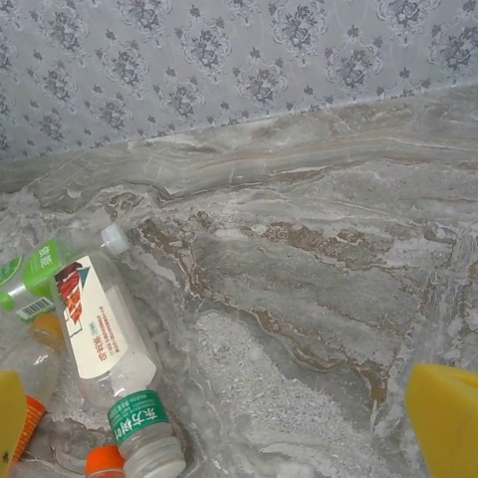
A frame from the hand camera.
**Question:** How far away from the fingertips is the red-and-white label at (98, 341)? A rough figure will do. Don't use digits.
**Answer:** twenty-three centimetres

